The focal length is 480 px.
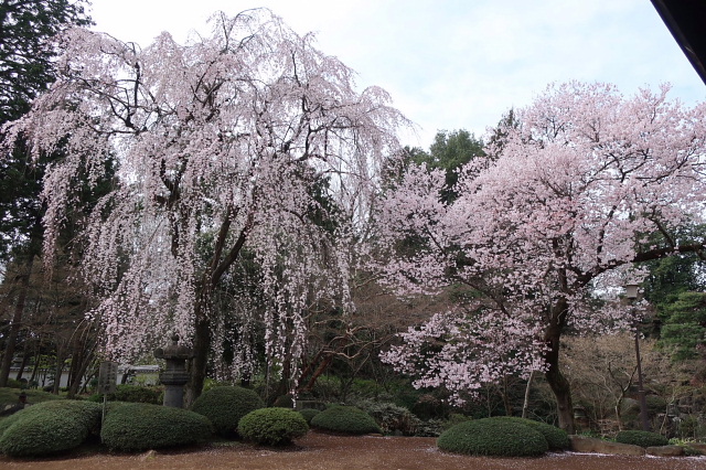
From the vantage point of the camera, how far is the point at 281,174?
7406mm

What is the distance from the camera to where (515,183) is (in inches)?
370

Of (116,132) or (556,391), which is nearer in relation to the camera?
(116,132)

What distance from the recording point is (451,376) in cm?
1005

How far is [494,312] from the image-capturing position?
10.5m

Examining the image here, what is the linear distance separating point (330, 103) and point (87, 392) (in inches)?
680

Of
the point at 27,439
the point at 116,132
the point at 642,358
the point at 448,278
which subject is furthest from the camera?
the point at 642,358

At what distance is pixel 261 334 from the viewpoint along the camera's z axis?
519 inches

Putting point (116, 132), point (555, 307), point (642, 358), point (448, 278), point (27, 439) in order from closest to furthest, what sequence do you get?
point (27, 439)
point (116, 132)
point (555, 307)
point (448, 278)
point (642, 358)

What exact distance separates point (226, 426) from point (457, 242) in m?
6.64

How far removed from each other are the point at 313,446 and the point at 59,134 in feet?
22.1

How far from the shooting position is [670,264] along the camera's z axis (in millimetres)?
22469

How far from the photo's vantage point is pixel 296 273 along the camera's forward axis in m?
7.76

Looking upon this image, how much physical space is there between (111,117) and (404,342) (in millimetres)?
8959

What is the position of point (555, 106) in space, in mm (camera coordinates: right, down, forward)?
(4357, -2766, 10227)

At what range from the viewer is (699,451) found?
8.88m

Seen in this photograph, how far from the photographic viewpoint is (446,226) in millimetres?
11547

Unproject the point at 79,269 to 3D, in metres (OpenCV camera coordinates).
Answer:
(-4.93, 0.63, 8.59)

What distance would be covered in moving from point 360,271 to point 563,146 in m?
6.03

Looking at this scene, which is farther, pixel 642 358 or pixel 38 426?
pixel 642 358

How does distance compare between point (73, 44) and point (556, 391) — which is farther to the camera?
point (556, 391)

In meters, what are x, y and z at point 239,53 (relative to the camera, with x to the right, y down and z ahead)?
(-1.86, -2.99, 7.82)

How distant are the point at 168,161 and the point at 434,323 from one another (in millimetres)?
6529
